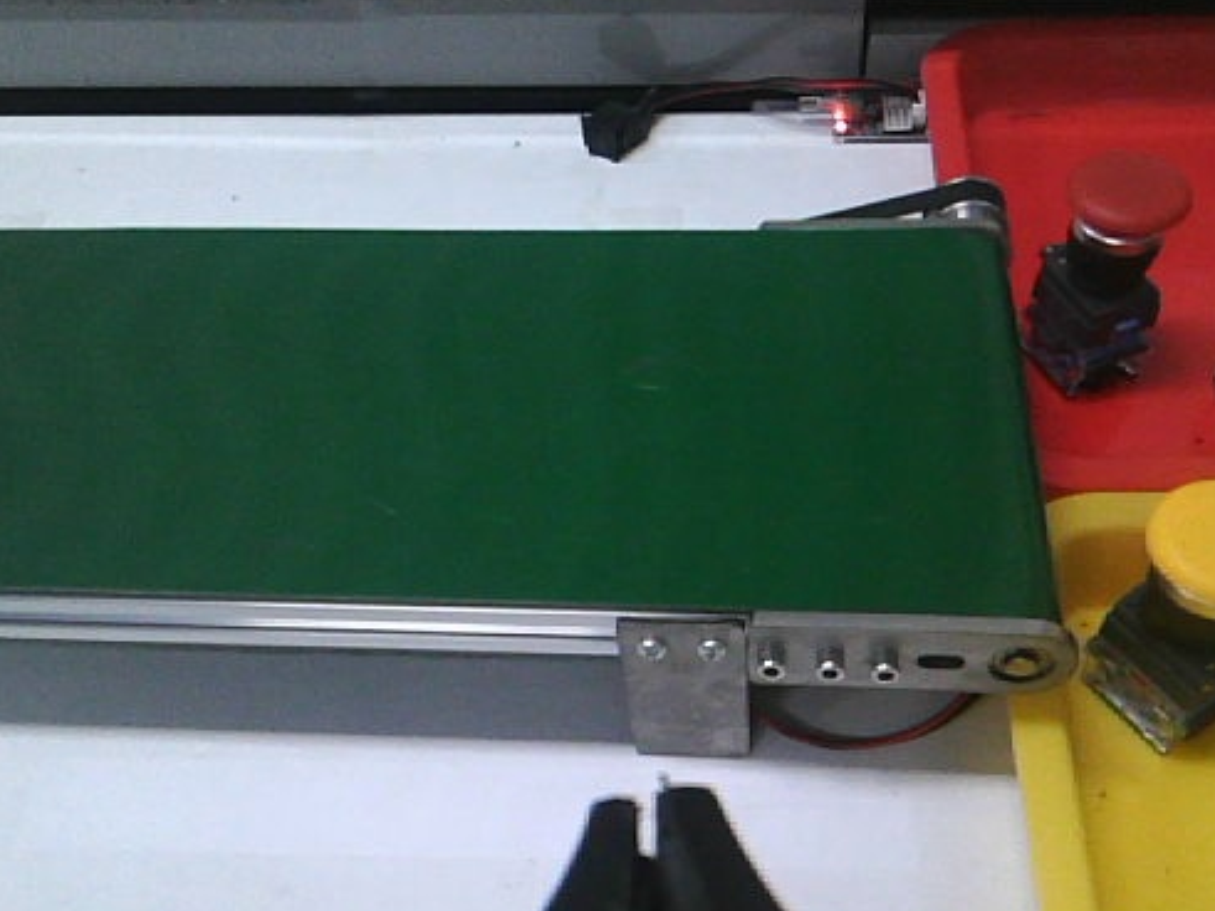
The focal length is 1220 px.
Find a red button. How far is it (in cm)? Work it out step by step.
Location: (1127, 194)
Opposite edges: (1070, 195), (1191, 195)
Size in pixels = 1191 - 1070 = 121 px
True size ≈ 3.6 cm
Distance from the camera = focal length × true size / size in pixels = 1220 × 3.6 / 121 = 36.3 cm
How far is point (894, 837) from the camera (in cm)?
34.2
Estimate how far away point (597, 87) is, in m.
0.56
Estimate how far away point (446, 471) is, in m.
0.34
